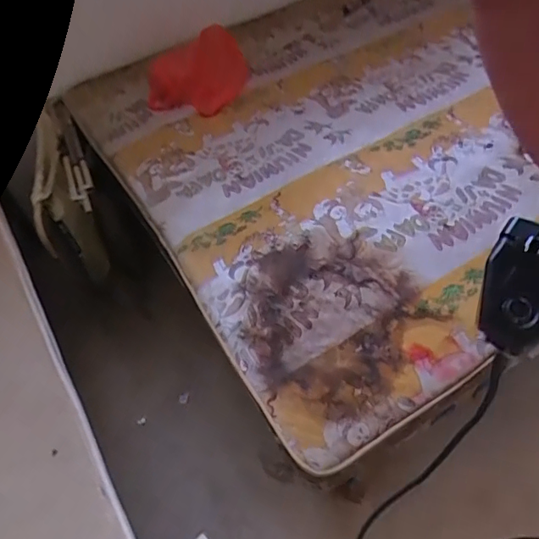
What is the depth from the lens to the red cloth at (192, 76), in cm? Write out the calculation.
Edges: (149, 70), (248, 70)
Actual size across the view ≈ 26.4 cm
Apparent size = 248 − 149 = 99 px
Focal length ≈ 500 px
Distance from the camera = focal length × actual size ÷ apparent size = 500 × 26.4 ÷ 99 = 133.3 cm
